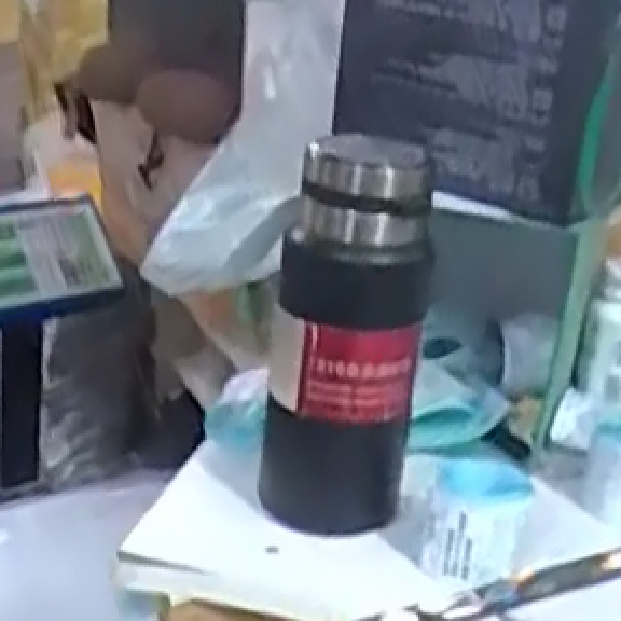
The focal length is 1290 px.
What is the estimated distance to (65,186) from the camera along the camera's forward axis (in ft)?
6.429

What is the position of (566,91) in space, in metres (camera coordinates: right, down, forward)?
(0.141, -0.120, 0.722)

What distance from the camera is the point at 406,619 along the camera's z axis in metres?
0.632

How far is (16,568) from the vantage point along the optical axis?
1239mm

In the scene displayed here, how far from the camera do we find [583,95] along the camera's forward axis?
0.719 metres

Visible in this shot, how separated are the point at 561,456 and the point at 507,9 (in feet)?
0.898

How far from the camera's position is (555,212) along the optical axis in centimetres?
74.7

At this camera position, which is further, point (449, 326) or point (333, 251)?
point (449, 326)

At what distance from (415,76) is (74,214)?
2.969ft

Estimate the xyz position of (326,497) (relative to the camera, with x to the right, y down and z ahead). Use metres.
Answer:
(0.009, 0.105, 0.721)

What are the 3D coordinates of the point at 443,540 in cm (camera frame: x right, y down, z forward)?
(7.0, 12.2, 67.7)

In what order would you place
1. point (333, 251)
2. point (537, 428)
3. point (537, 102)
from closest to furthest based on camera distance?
1. point (333, 251)
2. point (537, 102)
3. point (537, 428)

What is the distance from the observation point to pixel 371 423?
0.691 metres

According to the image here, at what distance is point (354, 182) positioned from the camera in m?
0.657

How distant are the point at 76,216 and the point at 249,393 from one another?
83.8 cm

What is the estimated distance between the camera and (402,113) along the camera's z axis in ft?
2.586

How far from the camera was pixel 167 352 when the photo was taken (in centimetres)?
217.0

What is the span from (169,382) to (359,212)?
1.569 meters

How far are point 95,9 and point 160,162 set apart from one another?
581 millimetres

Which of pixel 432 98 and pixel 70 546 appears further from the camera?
pixel 70 546

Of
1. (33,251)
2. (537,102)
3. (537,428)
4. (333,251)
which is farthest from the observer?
(33,251)

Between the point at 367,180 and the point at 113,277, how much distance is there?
3.626 ft

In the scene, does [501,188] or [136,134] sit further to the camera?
[136,134]
